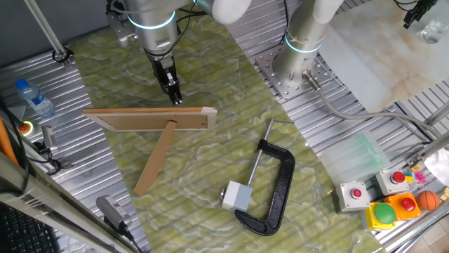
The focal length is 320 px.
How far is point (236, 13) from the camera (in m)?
0.645
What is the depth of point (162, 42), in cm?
72.2
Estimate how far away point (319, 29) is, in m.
0.995
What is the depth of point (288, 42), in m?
1.090
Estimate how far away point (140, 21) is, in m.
0.662
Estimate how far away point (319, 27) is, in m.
0.985
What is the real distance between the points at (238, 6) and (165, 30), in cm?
17.1
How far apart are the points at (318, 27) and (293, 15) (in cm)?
8.9
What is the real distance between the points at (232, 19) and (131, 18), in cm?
21.1
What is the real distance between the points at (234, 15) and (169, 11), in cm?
13.7
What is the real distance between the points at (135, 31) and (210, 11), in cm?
18.1
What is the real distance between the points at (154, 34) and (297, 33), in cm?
51.7
